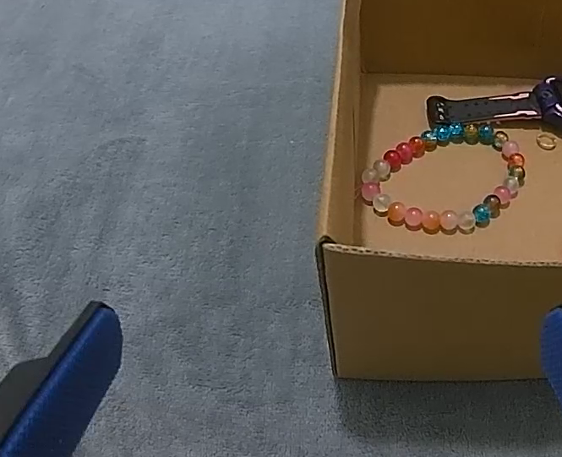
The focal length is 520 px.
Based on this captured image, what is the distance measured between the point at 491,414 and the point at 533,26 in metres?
0.232

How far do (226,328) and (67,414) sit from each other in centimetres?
16.5

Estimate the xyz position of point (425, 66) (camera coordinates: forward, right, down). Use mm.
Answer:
(320, 95, -106)

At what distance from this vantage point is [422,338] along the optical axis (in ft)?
0.588

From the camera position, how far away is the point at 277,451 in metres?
0.215

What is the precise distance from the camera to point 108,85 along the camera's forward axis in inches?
14.22

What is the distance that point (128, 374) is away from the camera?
0.239 meters

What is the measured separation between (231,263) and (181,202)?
0.052 metres

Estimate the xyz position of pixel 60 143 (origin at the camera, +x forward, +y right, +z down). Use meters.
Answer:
(0.332, -0.153, -0.055)

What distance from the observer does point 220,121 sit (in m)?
0.325

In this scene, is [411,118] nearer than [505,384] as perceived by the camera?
No

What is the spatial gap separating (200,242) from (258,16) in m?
0.207

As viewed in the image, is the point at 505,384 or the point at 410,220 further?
the point at 410,220

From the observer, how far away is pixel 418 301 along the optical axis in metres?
0.156

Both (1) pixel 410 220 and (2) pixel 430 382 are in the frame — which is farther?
(1) pixel 410 220

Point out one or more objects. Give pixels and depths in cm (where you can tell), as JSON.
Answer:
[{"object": "cardboard box", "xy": [493, 315], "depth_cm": 15.8}, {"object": "bed", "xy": [70, 124], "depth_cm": 34.1}, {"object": "multicoloured bead bracelet", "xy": [443, 175]}]

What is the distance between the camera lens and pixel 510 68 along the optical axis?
0.307 m

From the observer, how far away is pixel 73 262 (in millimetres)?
278
